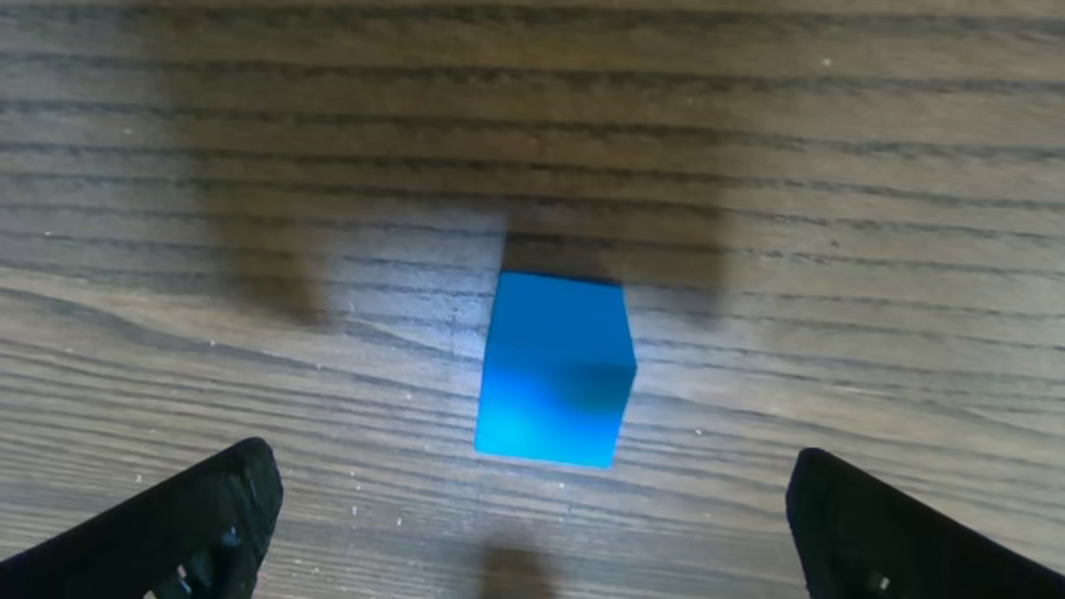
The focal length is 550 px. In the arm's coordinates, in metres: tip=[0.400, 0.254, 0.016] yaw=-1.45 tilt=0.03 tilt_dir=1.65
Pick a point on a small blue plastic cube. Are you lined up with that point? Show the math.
Small blue plastic cube: at (559, 358)
Spot straight below the gripper: (532, 459)
Offset right in the picture ≈ 0.005 m
Offset up in the picture ≈ 0.023 m
Picture right, in the arm's axes = (cos(yaw), sin(yaw)) = (cos(-1.45), sin(-1.45)) = (0.121, -0.993)
Picture up, in the arm's axes = (-sin(yaw), cos(yaw)) = (0.993, 0.121)
Move = offset right × picture right + offset up × picture up = 0.005 × (0.121, -0.993) + 0.023 × (0.993, 0.121) = (0.023, -0.002) m
New position = tip + move = (0.400, 0.254) + (0.023, -0.002) = (0.423, 0.252) m
Length of the move = √(0.023² + (-0.002)²) = 0.023 m
Lined up (within 0.02 m)? 0.023 ≥ 0.02, so no
